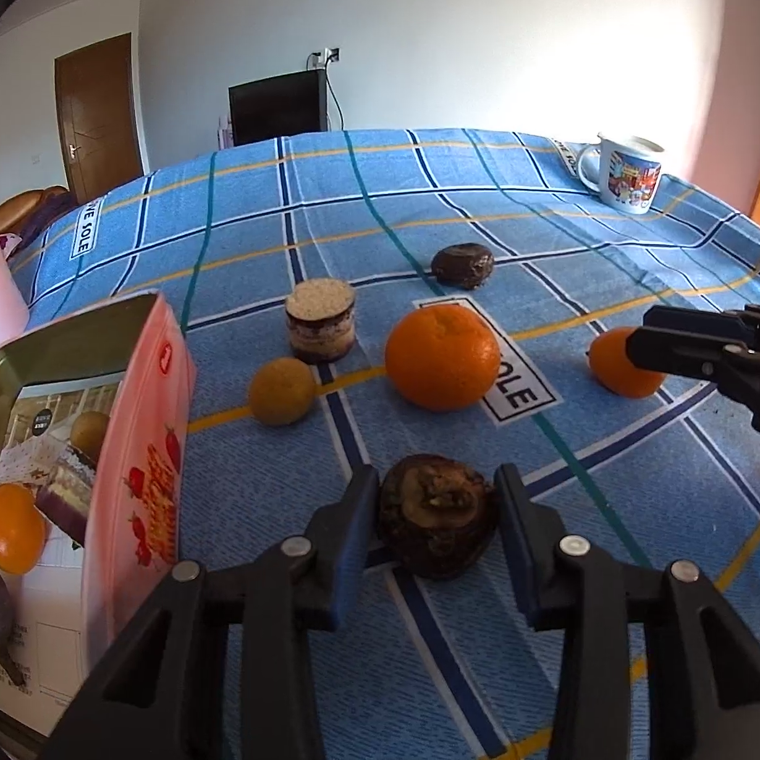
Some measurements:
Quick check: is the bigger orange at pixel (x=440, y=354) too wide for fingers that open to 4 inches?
no
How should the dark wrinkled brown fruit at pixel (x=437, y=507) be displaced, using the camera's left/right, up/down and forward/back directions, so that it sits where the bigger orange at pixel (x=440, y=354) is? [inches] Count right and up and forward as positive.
+0, +2, +1
